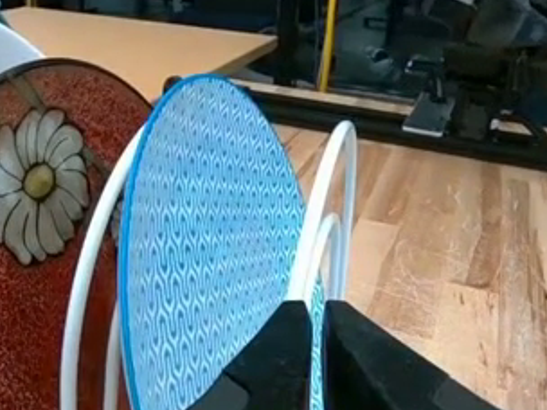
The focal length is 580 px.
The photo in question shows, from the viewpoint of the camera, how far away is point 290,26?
6.892 feet

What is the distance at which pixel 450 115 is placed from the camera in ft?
2.485

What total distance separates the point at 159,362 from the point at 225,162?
0.337 ft

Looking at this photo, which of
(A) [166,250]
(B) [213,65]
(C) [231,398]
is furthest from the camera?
(B) [213,65]

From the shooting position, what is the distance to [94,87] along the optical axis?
10.98 inches

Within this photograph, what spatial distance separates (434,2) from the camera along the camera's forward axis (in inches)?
21.35

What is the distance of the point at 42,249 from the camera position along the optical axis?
24.9cm

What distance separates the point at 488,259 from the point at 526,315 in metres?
0.081

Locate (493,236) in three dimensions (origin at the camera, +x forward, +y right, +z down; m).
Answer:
(0.566, 0.211, 0.031)

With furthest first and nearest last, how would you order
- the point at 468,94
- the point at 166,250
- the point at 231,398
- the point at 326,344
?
the point at 468,94 > the point at 166,250 > the point at 326,344 > the point at 231,398

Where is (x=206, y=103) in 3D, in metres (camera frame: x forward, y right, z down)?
(0.241, -0.028, -0.042)

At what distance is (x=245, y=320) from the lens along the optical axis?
0.233 meters

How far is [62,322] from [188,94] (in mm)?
115

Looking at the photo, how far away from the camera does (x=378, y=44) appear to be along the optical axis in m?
3.442

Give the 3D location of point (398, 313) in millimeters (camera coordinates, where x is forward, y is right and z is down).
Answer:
(446, 95, 83)

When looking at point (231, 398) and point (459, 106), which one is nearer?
point (231, 398)

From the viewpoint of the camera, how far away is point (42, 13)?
149.0 cm

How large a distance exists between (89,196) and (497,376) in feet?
0.945

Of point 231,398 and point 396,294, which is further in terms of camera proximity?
point 396,294

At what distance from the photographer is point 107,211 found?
0.194 m

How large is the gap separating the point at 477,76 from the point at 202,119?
56.5 centimetres

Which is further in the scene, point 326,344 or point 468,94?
point 468,94
